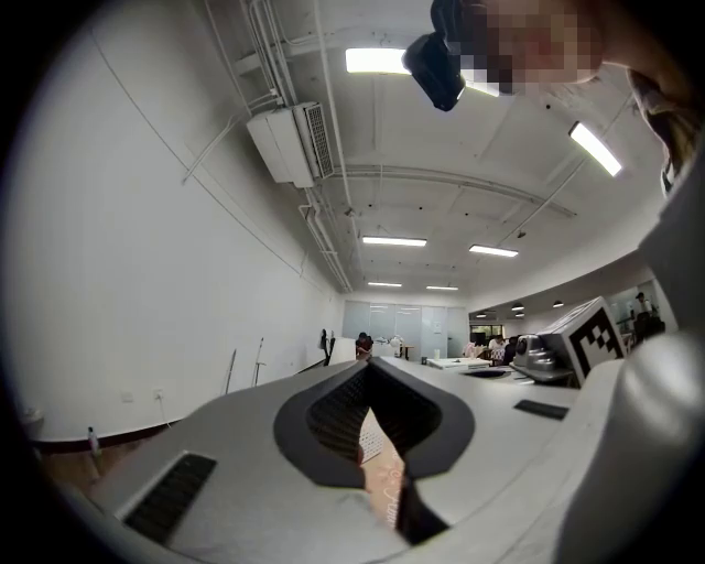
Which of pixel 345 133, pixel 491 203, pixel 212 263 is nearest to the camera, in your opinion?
pixel 212 263

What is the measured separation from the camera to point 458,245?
4.042 metres

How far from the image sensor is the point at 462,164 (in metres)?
1.859

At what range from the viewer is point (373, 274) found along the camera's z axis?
6.161 metres

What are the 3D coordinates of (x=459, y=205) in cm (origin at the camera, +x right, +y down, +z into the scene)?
(176.2, -133.7, 274.3)

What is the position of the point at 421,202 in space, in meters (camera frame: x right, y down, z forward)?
(1.027, -1.382, 2.850)

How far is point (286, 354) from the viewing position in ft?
8.503

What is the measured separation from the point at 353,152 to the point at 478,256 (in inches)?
176.24

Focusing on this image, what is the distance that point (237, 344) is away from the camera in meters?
1.513

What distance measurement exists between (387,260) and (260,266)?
4191 mm

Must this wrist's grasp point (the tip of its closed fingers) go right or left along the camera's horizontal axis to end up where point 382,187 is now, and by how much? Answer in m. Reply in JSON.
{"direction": "right", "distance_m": 0.281}

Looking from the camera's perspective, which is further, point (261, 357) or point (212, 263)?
point (261, 357)

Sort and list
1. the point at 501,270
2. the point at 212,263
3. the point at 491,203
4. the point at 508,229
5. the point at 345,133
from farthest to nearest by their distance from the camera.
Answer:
the point at 501,270
the point at 508,229
the point at 491,203
the point at 345,133
the point at 212,263

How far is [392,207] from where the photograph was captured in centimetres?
308.8

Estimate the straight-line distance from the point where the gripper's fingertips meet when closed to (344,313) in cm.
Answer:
604.4

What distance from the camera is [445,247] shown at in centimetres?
423.3

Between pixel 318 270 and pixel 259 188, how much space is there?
2445 millimetres

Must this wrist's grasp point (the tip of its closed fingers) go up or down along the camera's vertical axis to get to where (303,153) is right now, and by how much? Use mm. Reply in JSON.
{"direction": "up", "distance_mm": 1332}

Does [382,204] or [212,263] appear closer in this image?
[212,263]

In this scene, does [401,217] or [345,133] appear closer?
[345,133]

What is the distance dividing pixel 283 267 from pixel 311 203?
1071 millimetres

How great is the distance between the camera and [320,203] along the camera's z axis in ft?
7.765

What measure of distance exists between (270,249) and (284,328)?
1.329 meters

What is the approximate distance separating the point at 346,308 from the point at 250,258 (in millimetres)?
4550

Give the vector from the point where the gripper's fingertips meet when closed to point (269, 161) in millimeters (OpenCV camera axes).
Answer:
(-1064, -1317, 1344)

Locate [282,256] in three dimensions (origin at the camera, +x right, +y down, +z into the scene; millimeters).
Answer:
(-1283, -317, 2394)

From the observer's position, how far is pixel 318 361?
4.180 m
